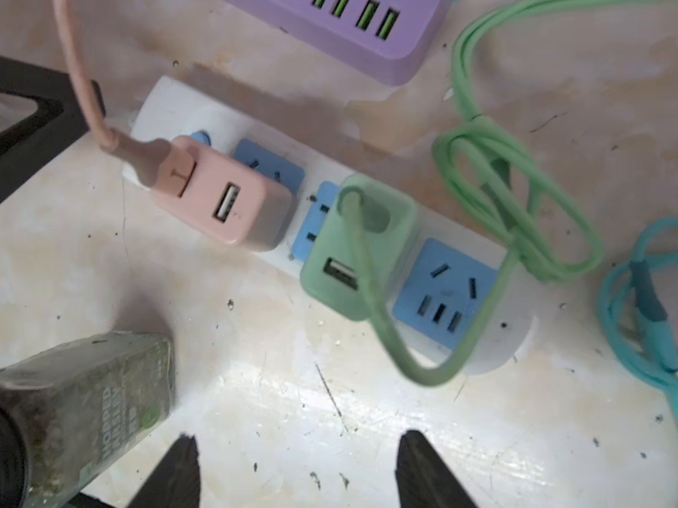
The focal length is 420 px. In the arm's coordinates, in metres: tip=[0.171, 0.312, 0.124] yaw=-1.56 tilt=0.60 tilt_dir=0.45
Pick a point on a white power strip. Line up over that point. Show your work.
White power strip: pixel (512, 336)
Spot straight below the gripper: (357, 343)
Offset right in the image ≈ 0.062 m
Offset up in the image ≈ 0.011 m
Image right, in the arm's axes = (cos(yaw), sin(yaw)) = (cos(-1.56), sin(-1.56)) = (0.011, -1.000)
Image up, in the arm's axes = (-sin(yaw), cos(yaw)) = (1.000, 0.011)
Move = offset right * image right + offset up * image up = 0.062 * (0.011, -1.000) + 0.011 * (1.000, 0.011) = (0.012, -0.062) m
New position = tip + move = (0.171, 0.312) + (0.012, -0.062) = (0.183, 0.250) m
Distance to move = sqrt(0.012^2 + (-0.062)^2) = 0.063 m
Lined up already (within 0.02 m)? 0.063 >= 0.02, so no
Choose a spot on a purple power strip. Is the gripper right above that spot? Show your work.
Purple power strip: pixel (416, 47)
Spot straight below the gripper: (357, 343)
Offset right in the image ≈ 0.029 m
Offset up in the image ≈ 0.120 m
Image right, in the arm's axes = (cos(yaw), sin(yaw)) = (cos(-1.56), sin(-1.56)) = (0.011, -1.000)
Image up, in the arm's axes = (-sin(yaw), cos(yaw)) = (1.000, 0.011)
Move = offset right * image right + offset up * image up = 0.029 * (0.011, -1.000) + 0.120 * (1.000, 0.011) = (0.120, -0.028) m
New position = tip + move = (0.171, 0.312) + (0.120, -0.028) = (0.291, 0.284) m
Distance to move = sqrt(0.120^2 + (-0.028)^2) = 0.123 m
Lined up (within 0.02 m)? 0.123 >= 0.02, so no
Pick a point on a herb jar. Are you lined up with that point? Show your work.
Herb jar: pixel (77, 399)
Spot straight below the gripper: (357, 343)
Offset right in the image ≈ -0.096 m
Offset up in the image ≈ -0.009 m
Image right, in the arm's axes = (cos(yaw), sin(yaw)) = (cos(-1.56), sin(-1.56)) = (0.011, -1.000)
Image up, in the arm's axes = (-sin(yaw), cos(yaw)) = (1.000, 0.011)
Move = offset right * image right + offset up * image up = -0.096 * (0.011, -1.000) + (-0.009) * (1.000, 0.011) = (-0.010, 0.096) m
New position = tip + move = (0.171, 0.312) + (-0.010, 0.096) = (0.161, 0.408) m
Distance to move = sqrt((-0.010)^2 + 0.096^2) = 0.097 m
Lined up (within 0.02 m)? 0.097 >= 0.02, so no
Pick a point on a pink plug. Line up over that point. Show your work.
Pink plug: pixel (227, 204)
Spot straight below the gripper: (357, 343)
Offset right in the image ≈ -0.033 m
Offset up in the image ≈ 0.057 m
Image right, in the arm's axes = (cos(yaw), sin(yaw)) = (cos(-1.56), sin(-1.56)) = (0.011, -1.000)
Image up, in the arm's axes = (-sin(yaw), cos(yaw)) = (1.000, 0.011)
Move = offset right * image right + offset up * image up = -0.033 * (0.011, -1.000) + 0.057 * (1.000, 0.011) = (0.057, 0.034) m
New position = tip + move = (0.171, 0.312) + (0.057, 0.034) = (0.228, 0.346) m
Distance to move = sqrt(0.057^2 + 0.034^2) = 0.066 m
Lined up already (within 0.02 m)? 0.066 >= 0.02, so no
